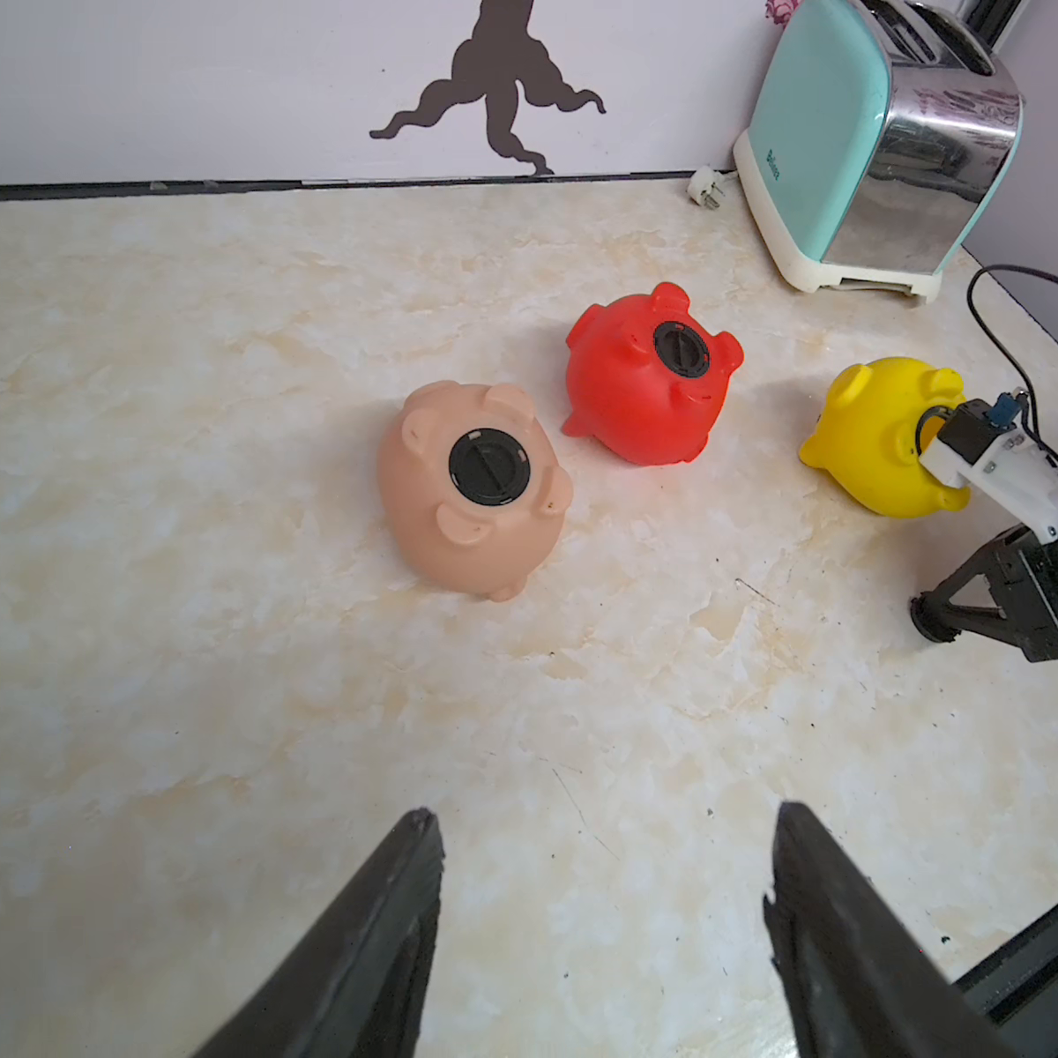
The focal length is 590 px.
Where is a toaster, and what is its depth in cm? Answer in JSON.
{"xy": [878, 145], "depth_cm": 51.1}
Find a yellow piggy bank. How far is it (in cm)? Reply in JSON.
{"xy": [860, 446], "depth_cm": 44.7}
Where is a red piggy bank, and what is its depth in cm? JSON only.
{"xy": [649, 372], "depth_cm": 38.2}
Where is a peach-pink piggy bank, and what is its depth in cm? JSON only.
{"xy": [473, 479], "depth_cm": 31.4}
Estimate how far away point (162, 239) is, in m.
0.484
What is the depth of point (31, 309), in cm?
42.5
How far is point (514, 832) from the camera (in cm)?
31.7
